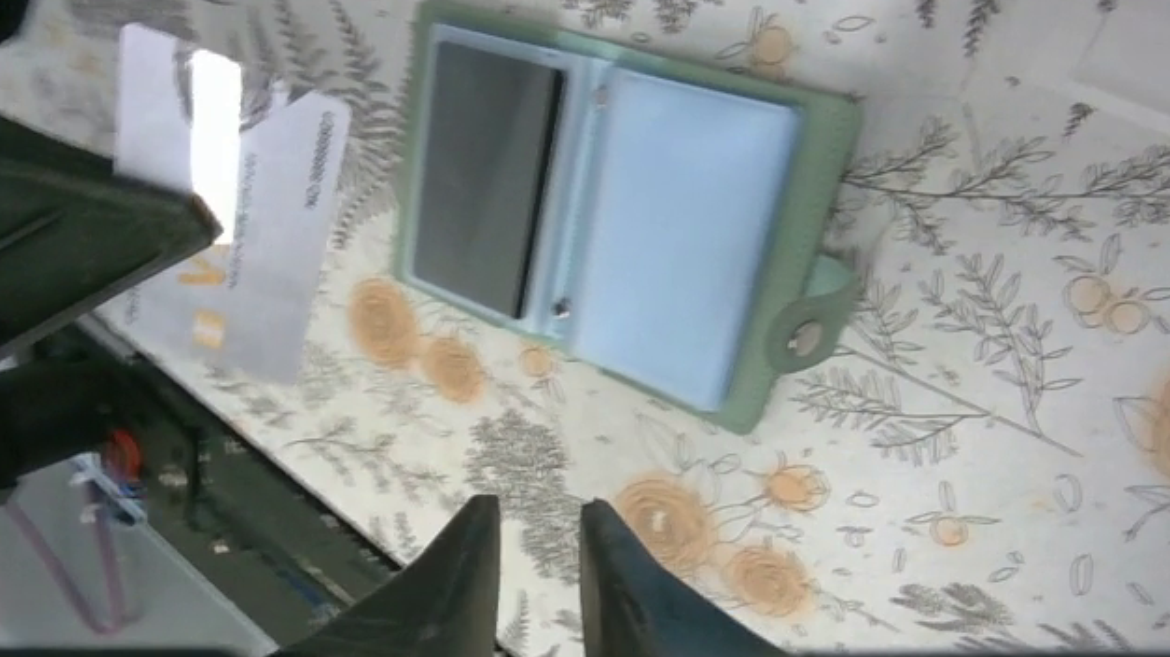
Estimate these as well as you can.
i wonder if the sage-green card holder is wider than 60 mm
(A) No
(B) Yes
(B) Yes
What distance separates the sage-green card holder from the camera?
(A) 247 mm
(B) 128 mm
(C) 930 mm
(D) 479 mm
(A) 247 mm
